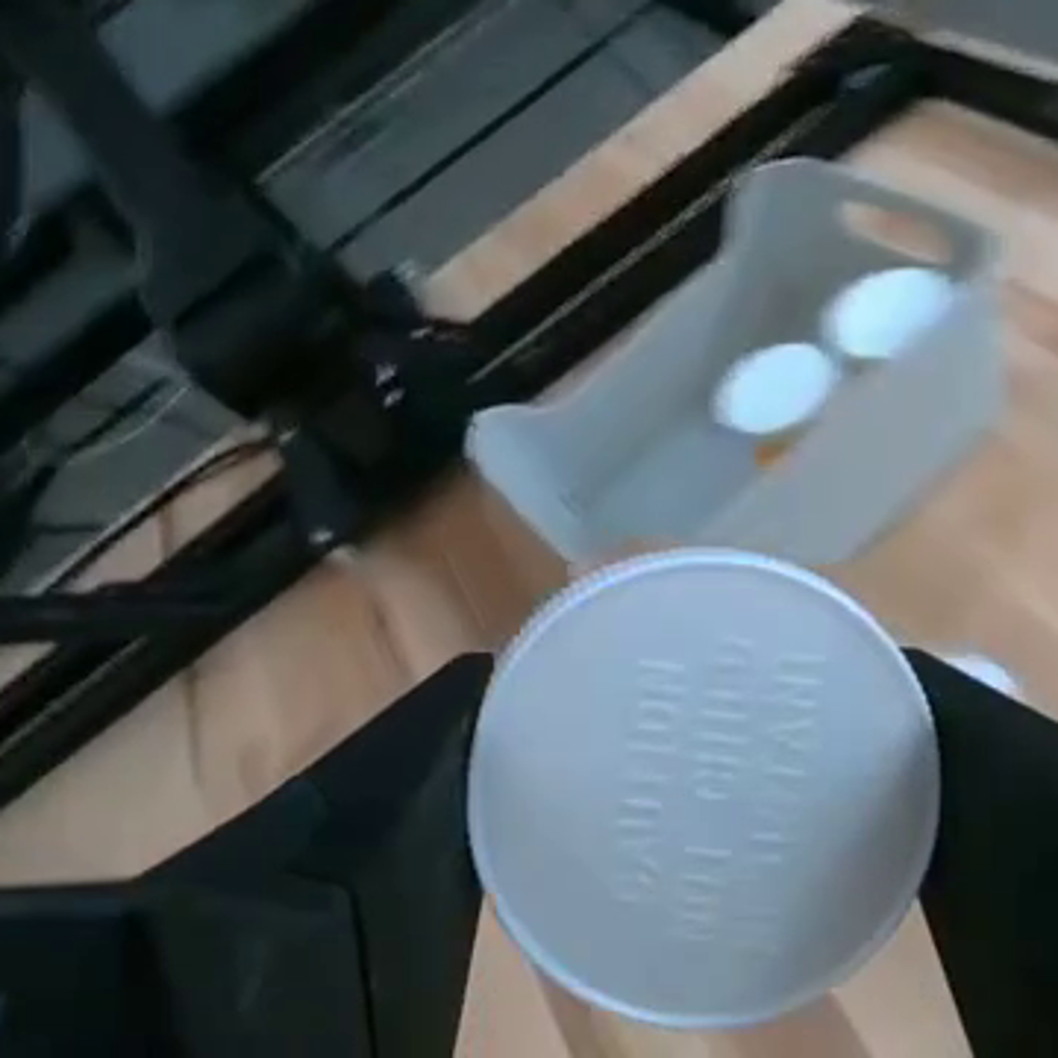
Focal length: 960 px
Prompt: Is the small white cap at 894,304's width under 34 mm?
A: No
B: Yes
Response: A: No

